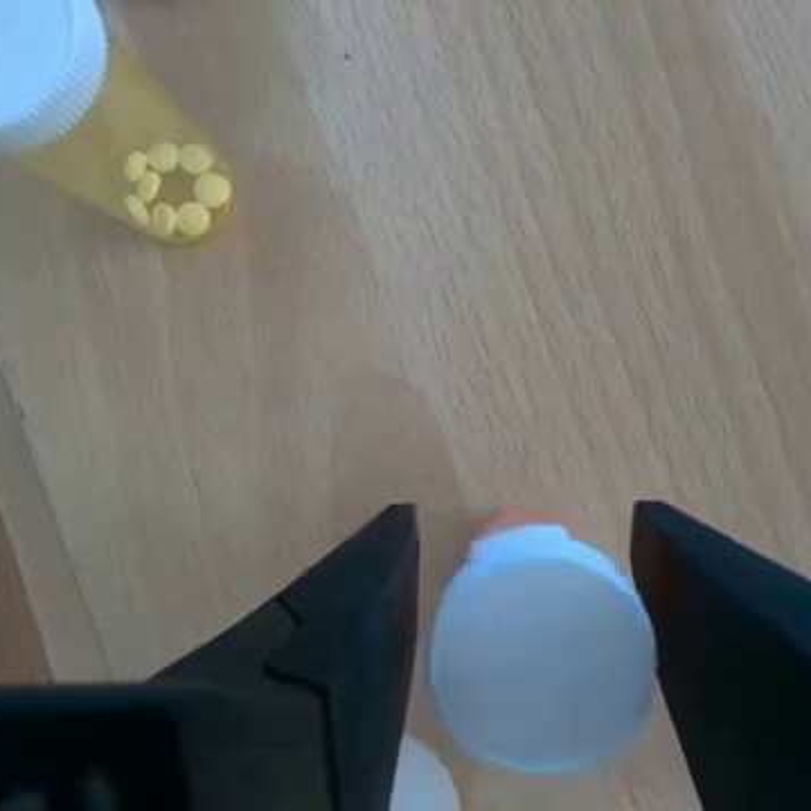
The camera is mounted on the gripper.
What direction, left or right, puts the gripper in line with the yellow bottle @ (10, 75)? Left.
